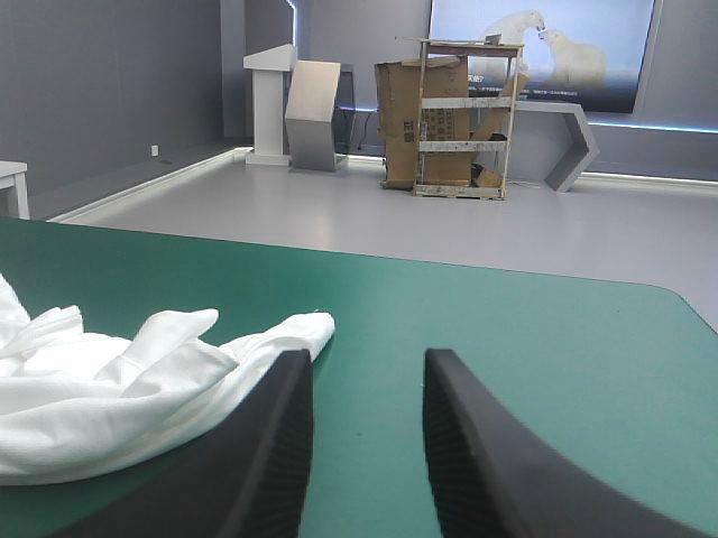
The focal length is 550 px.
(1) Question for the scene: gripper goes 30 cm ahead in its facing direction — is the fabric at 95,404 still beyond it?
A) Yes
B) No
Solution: B
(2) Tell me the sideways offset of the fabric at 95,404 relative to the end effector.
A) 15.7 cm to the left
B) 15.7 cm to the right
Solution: A
